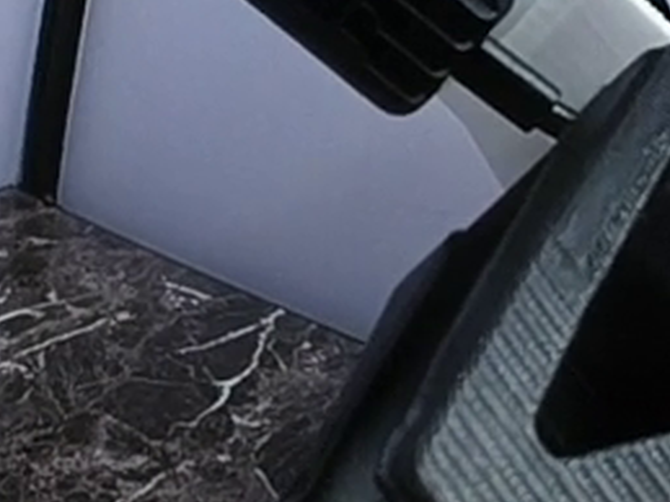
farthest of pixel (x=485, y=6) and pixel (x=208, y=420)	pixel (x=208, y=420)
farther object (pixel (x=210, y=451) | pixel (x=311, y=143))	pixel (x=311, y=143)
farther-by pixel (x=3, y=125) vs pixel (x=531, y=130)	64.7 cm
pixel (x=407, y=185) depth value	71.3 cm
point-to-point distance pixel (x=210, y=451)–pixel (x=485, y=6)	41.1 cm
pixel (x=407, y=185)–pixel (x=3, y=125) distance	39.3 cm
